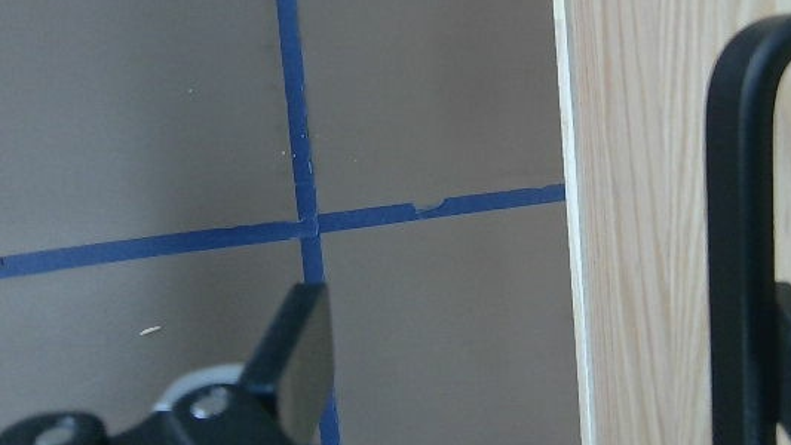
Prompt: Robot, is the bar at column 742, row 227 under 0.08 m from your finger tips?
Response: Yes

